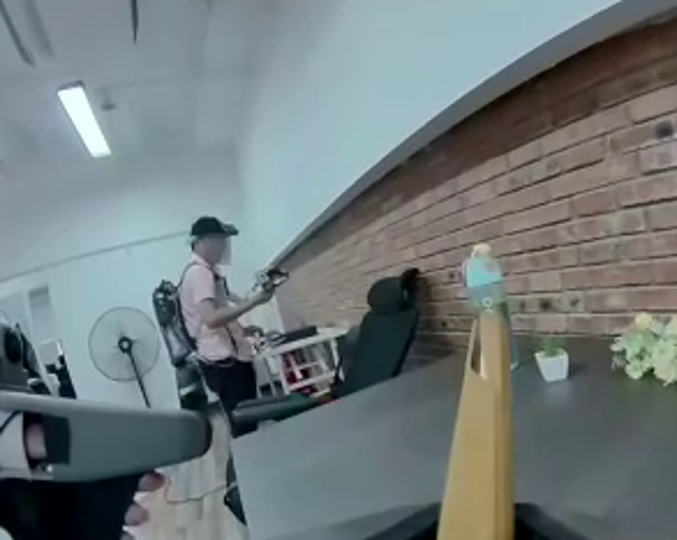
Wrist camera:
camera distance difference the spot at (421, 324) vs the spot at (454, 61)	23.7 inches
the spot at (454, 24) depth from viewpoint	33.9 inches
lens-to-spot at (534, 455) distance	12.7 inches
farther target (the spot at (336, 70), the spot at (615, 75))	The spot at (336, 70)
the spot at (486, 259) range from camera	26.2 inches
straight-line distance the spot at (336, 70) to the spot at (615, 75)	50.1 inches
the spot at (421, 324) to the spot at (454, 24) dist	43.7 inches
